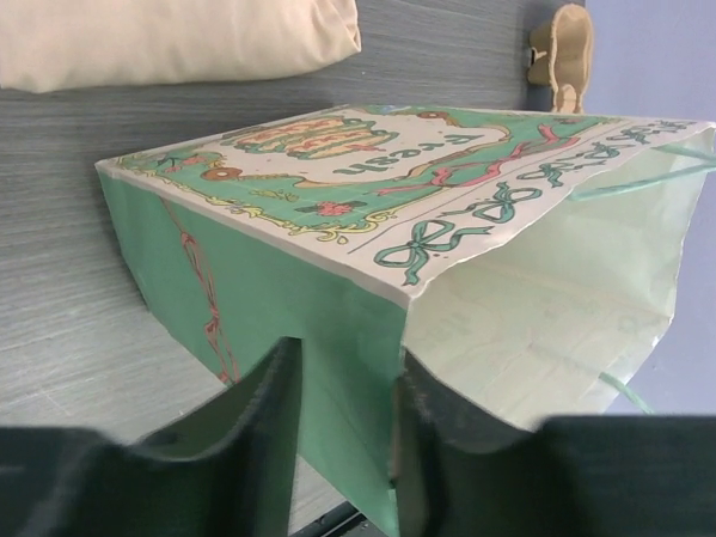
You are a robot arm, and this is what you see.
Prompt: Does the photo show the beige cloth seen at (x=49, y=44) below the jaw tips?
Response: no

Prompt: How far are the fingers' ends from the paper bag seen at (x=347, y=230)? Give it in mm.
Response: 38 mm

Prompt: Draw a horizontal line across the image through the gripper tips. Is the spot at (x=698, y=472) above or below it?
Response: below

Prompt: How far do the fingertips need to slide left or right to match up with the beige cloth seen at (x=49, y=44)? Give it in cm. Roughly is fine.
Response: left by 16 cm

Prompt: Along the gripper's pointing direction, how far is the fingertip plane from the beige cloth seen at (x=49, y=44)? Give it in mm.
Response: 185 mm

